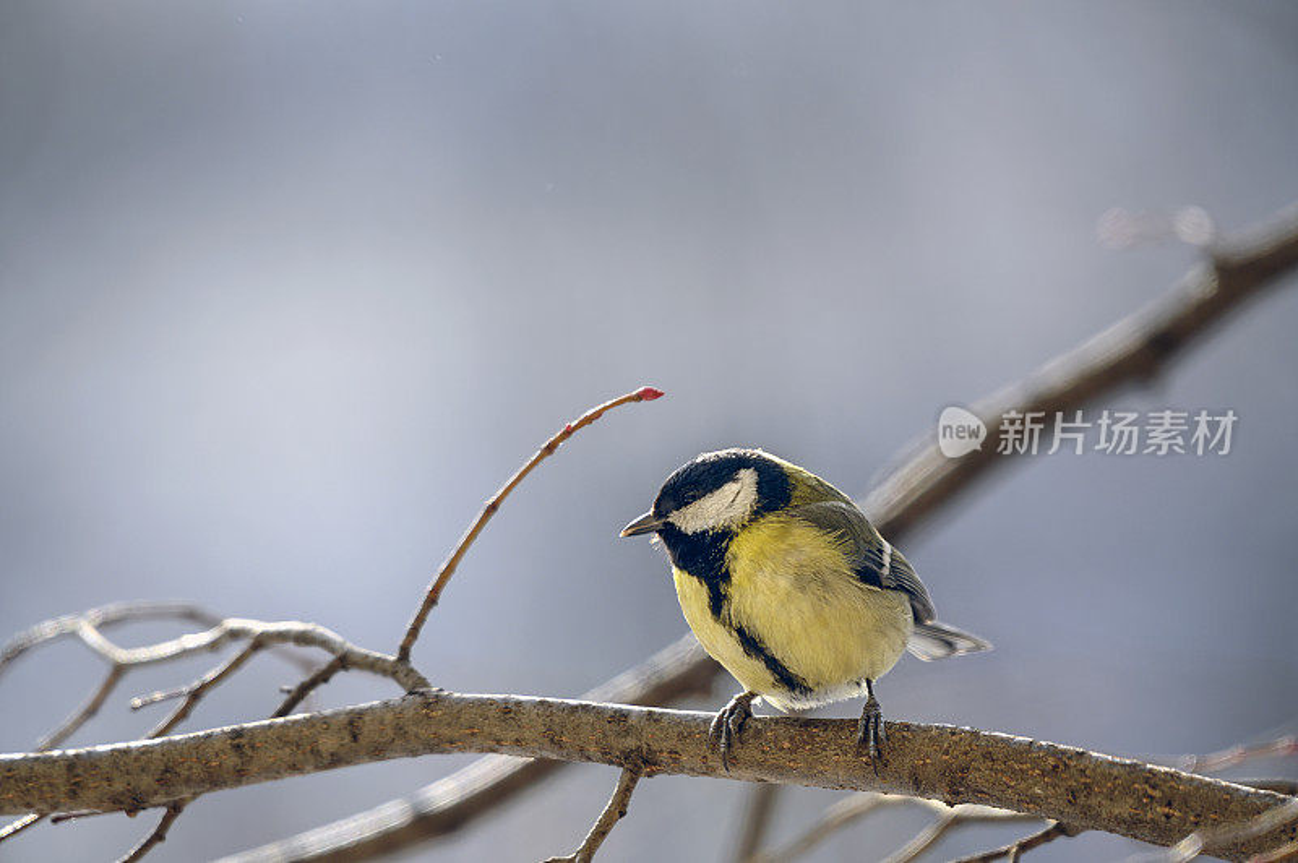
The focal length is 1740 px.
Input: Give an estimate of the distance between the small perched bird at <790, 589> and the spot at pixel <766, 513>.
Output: approx. 0.025 m
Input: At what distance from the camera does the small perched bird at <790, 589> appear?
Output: approx. 0.432 m
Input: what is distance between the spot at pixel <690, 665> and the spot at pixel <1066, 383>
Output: approx. 0.164 m
